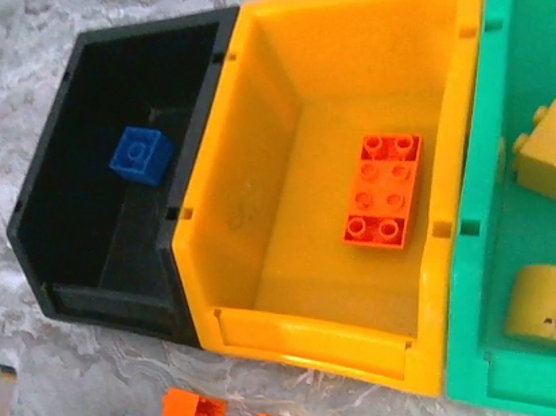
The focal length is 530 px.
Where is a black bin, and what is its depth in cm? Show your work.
Location: (65, 212)
Edge pixels: (97, 326), (134, 25)
Apparent size = √((134 − 97)² + (326 − 25)²) = 303 px
Physical size ≈ 18.3 cm
Distance = focal length × physical size ÷ apparent size = 530 × 18.3 ÷ 303 = 32.0 cm
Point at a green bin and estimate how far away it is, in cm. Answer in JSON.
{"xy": [488, 212], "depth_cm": 18.7}
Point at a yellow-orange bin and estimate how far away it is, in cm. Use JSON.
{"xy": [340, 333], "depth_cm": 23.2}
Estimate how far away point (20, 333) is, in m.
0.39
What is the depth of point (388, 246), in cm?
25.9
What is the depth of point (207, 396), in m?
0.30
